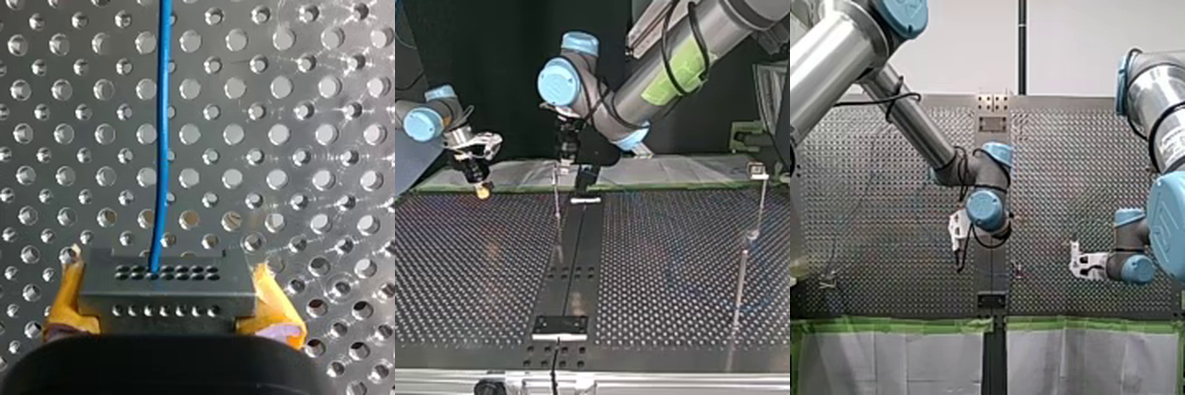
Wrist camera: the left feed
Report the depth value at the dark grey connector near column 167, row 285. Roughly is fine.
12 cm
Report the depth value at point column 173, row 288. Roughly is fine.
12 cm
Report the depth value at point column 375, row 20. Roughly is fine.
22 cm
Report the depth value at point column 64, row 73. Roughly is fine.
23 cm
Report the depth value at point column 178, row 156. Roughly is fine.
23 cm
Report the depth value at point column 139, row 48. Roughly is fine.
22 cm
